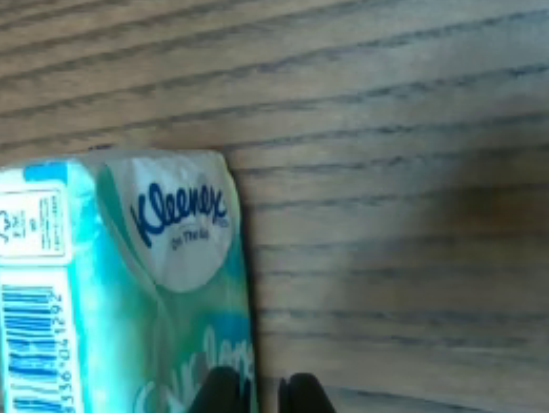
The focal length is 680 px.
[request] How far is point (543, 274) from me, looking through this camera?
(A) 25.8 cm (B) 13.5 cm
[reply] B
[request] Report the depth value at point (83, 270).
(A) 2.8 cm (B) 1.4 cm (C) 5.4 cm (D) 10.6 cm
[reply] D
[request] Next: point (175, 167) or point (80, 279), which is closer to the camera?
(A) point (80, 279) (B) point (175, 167)
[reply] A
[request] What's the range from the camera to point (13, 277)?
(A) 11.0 cm (B) 7.1 cm
[reply] A
[request] Let me know the depth of point (146, 260).
(A) 11.4 cm (B) 20.6 cm (C) 6.3 cm (D) 37.1 cm
[reply] A
[request] the depth at point (72, 310)?
(A) 10.7 cm (B) 7.3 cm (C) 5.0 cm
[reply] A
